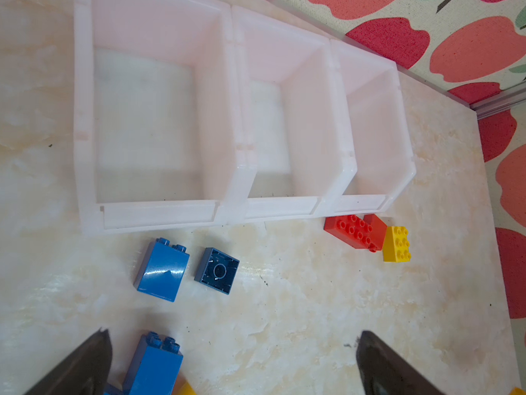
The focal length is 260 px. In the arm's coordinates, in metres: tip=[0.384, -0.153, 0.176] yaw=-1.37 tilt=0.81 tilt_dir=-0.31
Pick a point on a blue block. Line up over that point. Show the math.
Blue block: at (160, 273)
Going straight down, the gripper lands at: (161, 297)
Gap right in the image ≈ -0.002 m
Gap up in the image ≈ 0.017 m
Image right, in the arm's axes = (cos(yaw), sin(yaw)) = (cos(-1.37), sin(-1.37)) = (0.199, -0.980)
Image up, in the arm's axes = (-sin(yaw), cos(yaw)) = (0.980, 0.199)
Move = gap right × image right + gap up × image up = -0.002 × (0.199, -0.980) + 0.017 × (0.980, 0.199) = (0.016, 0.005) m
Goal = tip + move = (0.384, -0.153) + (0.016, 0.005) = (0.400, -0.148) m
Length of the move = √(0.016² + 0.005²) = 0.017 m
Already lined up (within 0.02 m)? 0.017 < 0.02, so yes
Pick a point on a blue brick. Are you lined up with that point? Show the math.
Blue brick: at (219, 265)
Going straight down, the gripper lands at: (161, 297)
Gap right in the image ≈ 0.055 m
Gap up in the image ≈ 0.021 m
Image right, in the arm's axes = (cos(yaw), sin(yaw)) = (cos(-1.37), sin(-1.37)) = (0.199, -0.980)
Image up, in the arm's axes = (-sin(yaw), cos(yaw)) = (0.980, 0.199)
Move = gap right × image right + gap up × image up = 0.055 × (0.199, -0.980) + 0.021 × (0.980, 0.199) = (0.032, -0.050) m
Goal = tip + move = (0.384, -0.153) + (0.032, -0.050) = (0.416, -0.203) m
Length of the move = √(0.032² + (-0.050)²) = 0.059 m
Lined up (within 0.02 m)? 0.059 ≥ 0.02, so no
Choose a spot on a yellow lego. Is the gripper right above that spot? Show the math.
Yellow lego: at (396, 244)
Going straight down, the gripper lands at: (161, 297)
Gap right in the image ≈ 0.325 m
Gap up in the image ≈ 0.044 m
Image right, in the arm's axes = (cos(yaw), sin(yaw)) = (cos(-1.37), sin(-1.37)) = (0.199, -0.980)
Image up, in the arm's axes = (-sin(yaw), cos(yaw)) = (0.980, 0.199)
Move = gap right × image right + gap up × image up = 0.325 × (0.199, -0.980) + 0.044 × (0.980, 0.199) = (0.108, -0.310) m
Goal = tip + move = (0.384, -0.153) + (0.108, -0.310) = (0.492, -0.463) m
Length of the move = √(0.108² + (-0.310)²) = 0.328 m
Lined up (within 0.02 m)? 0.328 ≥ 0.02, so no
